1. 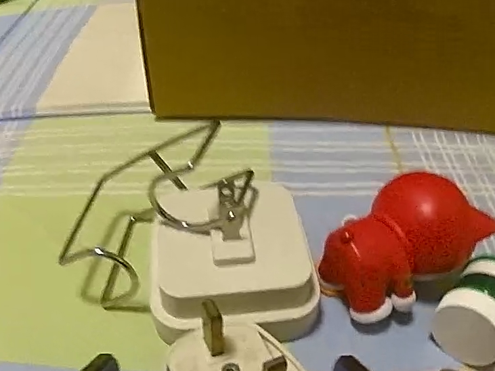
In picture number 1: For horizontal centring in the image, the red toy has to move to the left.
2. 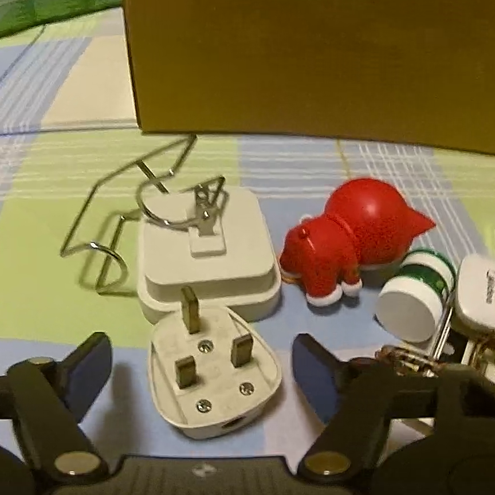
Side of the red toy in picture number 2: right.
